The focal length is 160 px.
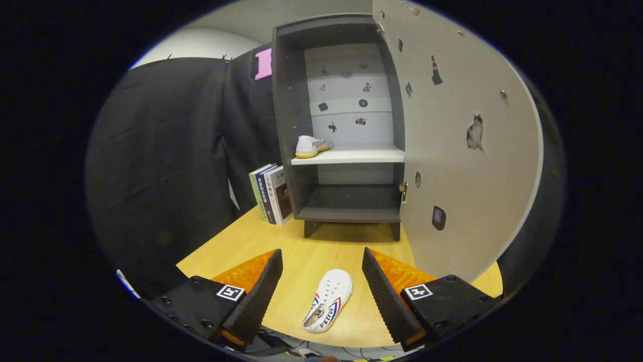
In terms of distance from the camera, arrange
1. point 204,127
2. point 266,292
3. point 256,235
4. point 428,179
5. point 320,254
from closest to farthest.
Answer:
point 266,292
point 428,179
point 320,254
point 256,235
point 204,127

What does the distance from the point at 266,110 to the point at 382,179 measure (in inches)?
27.78

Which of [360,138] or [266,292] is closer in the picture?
[266,292]

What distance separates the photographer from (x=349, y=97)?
1.917 feet

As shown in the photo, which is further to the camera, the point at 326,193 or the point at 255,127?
the point at 255,127

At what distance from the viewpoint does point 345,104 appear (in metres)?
0.600

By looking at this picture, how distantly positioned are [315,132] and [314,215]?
0.420 m

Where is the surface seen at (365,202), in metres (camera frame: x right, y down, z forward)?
(0.130, 0.057, 0.526)

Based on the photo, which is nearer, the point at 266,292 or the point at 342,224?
the point at 266,292

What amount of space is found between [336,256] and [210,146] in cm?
95.6

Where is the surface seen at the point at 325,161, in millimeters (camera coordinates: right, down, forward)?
(-1, -82, 448)

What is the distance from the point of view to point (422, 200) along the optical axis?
29.0 cm

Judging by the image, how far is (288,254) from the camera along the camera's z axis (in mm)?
460

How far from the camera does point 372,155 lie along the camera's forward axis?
1.487 ft

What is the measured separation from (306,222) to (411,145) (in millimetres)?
427

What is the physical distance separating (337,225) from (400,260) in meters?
0.266

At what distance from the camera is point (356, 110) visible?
0.603 metres

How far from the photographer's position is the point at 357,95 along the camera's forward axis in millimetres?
573

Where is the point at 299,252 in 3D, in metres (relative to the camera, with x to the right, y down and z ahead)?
(-0.083, 0.228, 0.463)

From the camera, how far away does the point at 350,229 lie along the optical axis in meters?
0.548

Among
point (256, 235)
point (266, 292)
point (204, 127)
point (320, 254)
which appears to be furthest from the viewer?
point (204, 127)

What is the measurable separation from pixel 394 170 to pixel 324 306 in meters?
0.588

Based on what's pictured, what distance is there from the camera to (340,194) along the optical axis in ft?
1.986
